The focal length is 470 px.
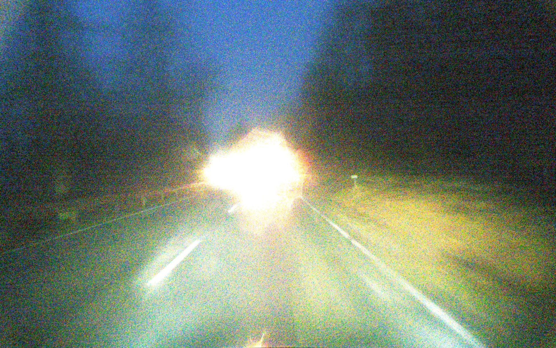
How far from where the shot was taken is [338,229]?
13.3 m

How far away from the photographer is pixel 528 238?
747cm

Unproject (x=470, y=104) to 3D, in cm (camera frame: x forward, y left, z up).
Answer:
(1740, -699, 235)

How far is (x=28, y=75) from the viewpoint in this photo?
63.6ft

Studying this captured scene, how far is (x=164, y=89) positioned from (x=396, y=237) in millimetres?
36782

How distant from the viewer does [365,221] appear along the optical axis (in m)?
13.9

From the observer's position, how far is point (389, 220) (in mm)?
13513

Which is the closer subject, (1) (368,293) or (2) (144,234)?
(1) (368,293)

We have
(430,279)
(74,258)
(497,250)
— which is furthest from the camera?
(74,258)

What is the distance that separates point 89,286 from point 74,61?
1830 centimetres

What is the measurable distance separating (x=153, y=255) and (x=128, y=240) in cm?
176

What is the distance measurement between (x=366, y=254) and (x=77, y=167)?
51.1 ft

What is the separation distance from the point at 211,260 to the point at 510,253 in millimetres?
4893

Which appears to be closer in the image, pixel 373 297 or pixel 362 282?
pixel 373 297

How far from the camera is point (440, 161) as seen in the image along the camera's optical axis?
20.6m

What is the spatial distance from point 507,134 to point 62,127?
17766 millimetres

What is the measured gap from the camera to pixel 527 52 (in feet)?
42.2

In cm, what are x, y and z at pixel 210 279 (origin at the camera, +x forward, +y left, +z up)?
(700, 108, -154)

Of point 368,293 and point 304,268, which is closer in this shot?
point 368,293

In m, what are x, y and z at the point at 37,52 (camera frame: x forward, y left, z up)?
(19.36, 10.16, 4.66)

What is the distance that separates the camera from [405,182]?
78.6 feet

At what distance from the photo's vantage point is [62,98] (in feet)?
66.9

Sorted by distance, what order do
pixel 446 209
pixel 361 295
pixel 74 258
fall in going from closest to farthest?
pixel 361 295 → pixel 74 258 → pixel 446 209
